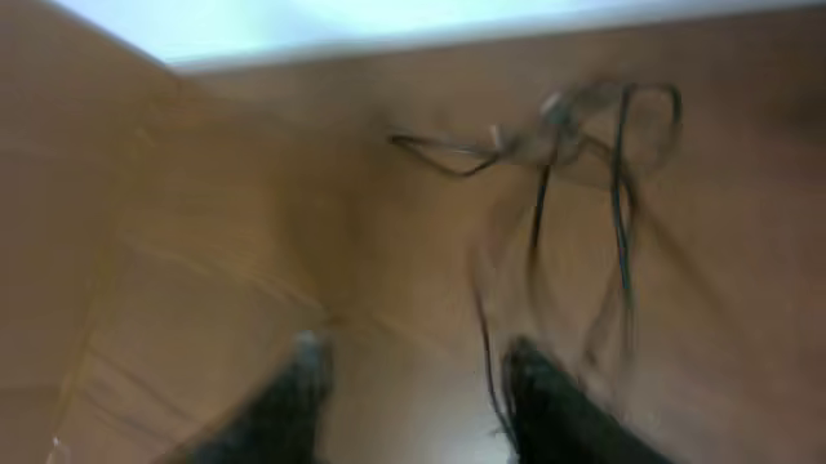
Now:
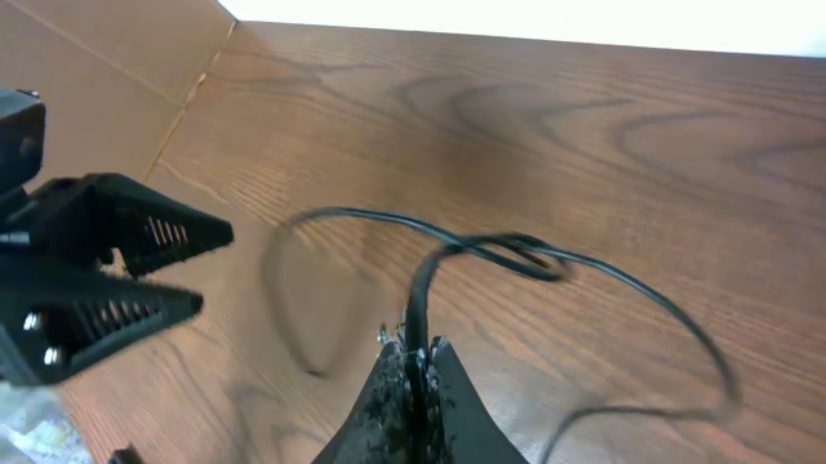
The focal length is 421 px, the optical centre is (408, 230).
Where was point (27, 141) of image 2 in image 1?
moved
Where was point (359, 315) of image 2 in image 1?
[397, 376]
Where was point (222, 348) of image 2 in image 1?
hidden
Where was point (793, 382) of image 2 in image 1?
out of view
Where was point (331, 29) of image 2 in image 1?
[278, 62]
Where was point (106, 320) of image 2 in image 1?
moved
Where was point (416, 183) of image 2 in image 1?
[421, 216]
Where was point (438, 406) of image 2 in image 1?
on the gripper
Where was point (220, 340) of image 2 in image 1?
hidden
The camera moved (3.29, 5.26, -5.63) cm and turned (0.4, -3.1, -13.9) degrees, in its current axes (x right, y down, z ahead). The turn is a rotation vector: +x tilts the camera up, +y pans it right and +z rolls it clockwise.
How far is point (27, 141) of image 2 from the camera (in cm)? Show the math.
In image 1: it moved, so can't triangulate
Estimated depth ≈ 19.6 cm
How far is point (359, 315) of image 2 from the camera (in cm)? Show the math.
In image 1: (397, 376)
Lens distortion: small
With the camera's turn undone = (397, 376) rotated by (-0.4, 3.1, 13.9) degrees = (384, 375)
Parallax in y = 375 − 315 = 60 px
Pixels from centre = 375 − 230 = 145 px
Depth = (focal length × move down − pixels from centre × move ahead) ÷ parallax = (421 × 5.26 − 145 × (-5.63)) ÷ 60 = (2214.46 − (-816.35)) ÷ 60 = 3030.81 ÷ 60 = 50.5 cm
